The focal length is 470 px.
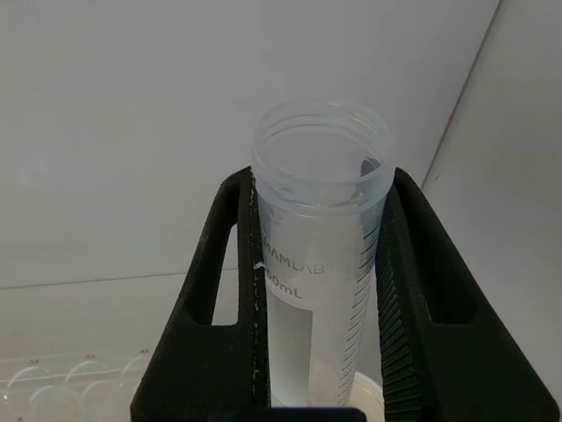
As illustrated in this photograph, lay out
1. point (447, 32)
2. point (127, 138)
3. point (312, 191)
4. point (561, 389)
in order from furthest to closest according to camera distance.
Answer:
point (127, 138) > point (447, 32) > point (561, 389) > point (312, 191)

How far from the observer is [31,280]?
413 mm

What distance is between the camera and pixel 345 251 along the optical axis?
14.3 centimetres

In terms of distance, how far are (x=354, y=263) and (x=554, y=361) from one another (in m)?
0.16

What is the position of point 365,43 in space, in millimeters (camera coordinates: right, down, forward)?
(50, -99, 277)

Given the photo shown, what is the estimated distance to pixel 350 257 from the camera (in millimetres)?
146

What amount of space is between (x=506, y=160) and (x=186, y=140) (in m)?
0.20

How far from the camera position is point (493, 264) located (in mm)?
294

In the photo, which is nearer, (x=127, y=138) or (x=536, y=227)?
(x=536, y=227)

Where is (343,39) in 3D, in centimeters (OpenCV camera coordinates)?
(3.6, -10.0, 27.3)

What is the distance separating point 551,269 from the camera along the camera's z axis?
24.0cm

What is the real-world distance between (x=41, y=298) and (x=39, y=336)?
3.9 cm

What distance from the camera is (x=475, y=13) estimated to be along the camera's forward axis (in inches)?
10.66

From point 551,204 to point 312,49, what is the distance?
15.4cm

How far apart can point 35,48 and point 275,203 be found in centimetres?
19.2

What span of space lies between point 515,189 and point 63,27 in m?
0.26

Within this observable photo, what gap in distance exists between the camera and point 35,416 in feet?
1.12

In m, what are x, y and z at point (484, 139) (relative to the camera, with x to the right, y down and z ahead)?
(0.126, -0.045, 0.290)

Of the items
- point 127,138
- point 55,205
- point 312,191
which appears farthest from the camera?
point 55,205

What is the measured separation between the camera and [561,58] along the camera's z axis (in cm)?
22.0

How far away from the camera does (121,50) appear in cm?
25.7

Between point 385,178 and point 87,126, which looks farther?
point 87,126

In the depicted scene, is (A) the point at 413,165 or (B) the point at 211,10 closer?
(B) the point at 211,10
